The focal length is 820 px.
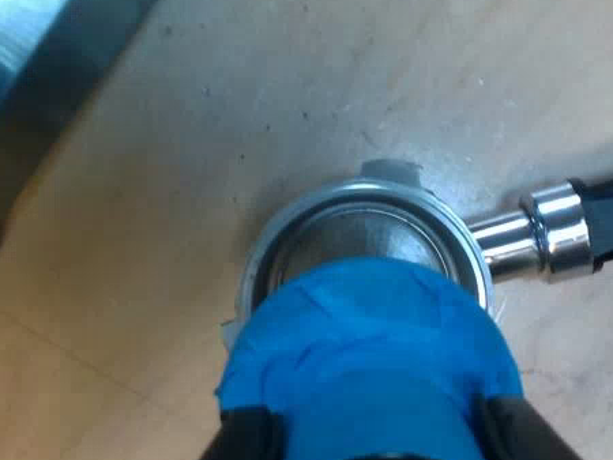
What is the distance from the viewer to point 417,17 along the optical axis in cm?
22.9

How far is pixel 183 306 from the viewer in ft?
0.75

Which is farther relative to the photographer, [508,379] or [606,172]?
[606,172]

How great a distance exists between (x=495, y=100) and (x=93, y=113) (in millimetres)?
109

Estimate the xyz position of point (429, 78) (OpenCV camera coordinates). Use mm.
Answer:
(34, -42, 229)

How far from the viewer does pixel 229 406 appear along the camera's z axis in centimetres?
12.8

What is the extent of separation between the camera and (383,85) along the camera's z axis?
9.02 inches

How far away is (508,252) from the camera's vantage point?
21.0 centimetres

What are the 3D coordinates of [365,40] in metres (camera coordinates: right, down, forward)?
(0.016, -0.052, 0.229)

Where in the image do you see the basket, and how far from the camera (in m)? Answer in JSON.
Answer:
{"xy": [364, 229], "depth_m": 0.199}

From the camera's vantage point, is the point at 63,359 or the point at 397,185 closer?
the point at 397,185

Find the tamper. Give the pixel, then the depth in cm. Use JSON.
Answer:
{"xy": [364, 345], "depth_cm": 12.0}

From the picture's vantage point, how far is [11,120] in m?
0.18

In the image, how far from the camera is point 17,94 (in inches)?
7.06

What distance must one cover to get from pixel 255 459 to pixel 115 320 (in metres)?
0.14

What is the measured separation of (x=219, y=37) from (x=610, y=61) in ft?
0.35

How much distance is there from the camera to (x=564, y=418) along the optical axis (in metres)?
0.23

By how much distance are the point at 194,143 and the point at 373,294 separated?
0.367 feet

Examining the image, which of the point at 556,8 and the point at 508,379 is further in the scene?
the point at 556,8
